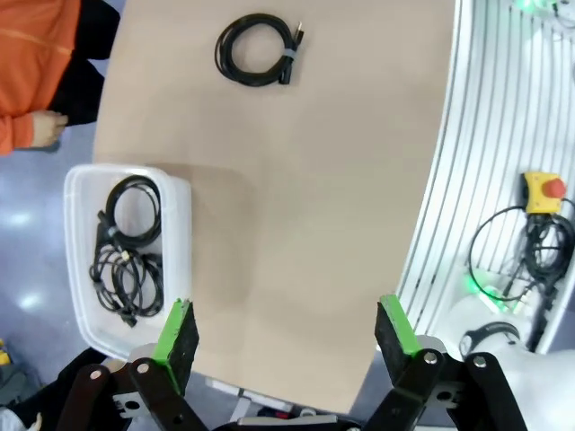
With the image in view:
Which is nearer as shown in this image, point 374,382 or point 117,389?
point 117,389

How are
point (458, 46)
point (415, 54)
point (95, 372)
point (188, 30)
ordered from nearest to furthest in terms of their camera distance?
point (95, 372)
point (415, 54)
point (188, 30)
point (458, 46)

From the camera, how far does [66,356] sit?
6.494 ft

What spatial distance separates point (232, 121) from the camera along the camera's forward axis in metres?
0.493

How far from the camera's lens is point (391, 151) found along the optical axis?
0.456 meters

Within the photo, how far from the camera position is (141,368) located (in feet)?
0.301

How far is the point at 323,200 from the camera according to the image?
49.0cm

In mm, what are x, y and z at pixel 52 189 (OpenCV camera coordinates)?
(-1460, -202, 1669)

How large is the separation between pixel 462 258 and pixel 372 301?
0.250 m

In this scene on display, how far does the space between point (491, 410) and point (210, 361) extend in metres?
0.607

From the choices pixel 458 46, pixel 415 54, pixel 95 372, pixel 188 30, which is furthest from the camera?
pixel 458 46

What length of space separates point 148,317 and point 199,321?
4.08 inches

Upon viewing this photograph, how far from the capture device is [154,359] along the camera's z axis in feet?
0.320

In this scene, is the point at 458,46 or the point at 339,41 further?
the point at 458,46

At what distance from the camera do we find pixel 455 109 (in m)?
0.548

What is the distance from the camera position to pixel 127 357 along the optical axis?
0.489 meters

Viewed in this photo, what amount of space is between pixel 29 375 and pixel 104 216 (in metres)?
3.157

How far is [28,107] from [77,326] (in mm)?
1839

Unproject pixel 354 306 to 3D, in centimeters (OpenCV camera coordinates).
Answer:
(11.2, 13.8, 51.4)

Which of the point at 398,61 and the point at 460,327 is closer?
the point at 398,61

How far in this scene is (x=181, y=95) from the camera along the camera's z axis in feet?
1.639

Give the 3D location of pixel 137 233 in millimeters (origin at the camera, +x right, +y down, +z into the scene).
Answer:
(-273, 22, 556)

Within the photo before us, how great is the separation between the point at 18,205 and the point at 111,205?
206.0 cm
